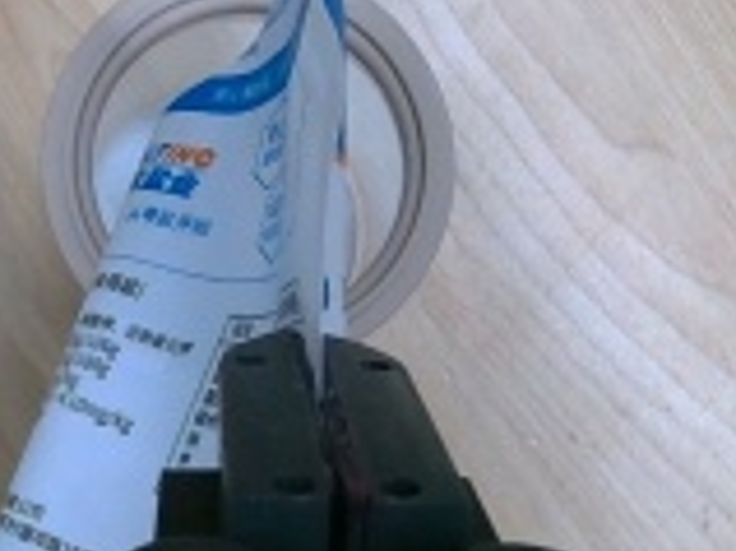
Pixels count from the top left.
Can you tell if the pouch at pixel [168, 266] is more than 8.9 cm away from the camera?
yes
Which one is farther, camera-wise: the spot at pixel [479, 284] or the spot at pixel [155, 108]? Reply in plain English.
It's the spot at pixel [479, 284].
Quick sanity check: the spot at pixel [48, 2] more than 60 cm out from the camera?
no
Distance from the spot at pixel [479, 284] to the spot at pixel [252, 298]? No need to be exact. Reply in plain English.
roughly 16 cm
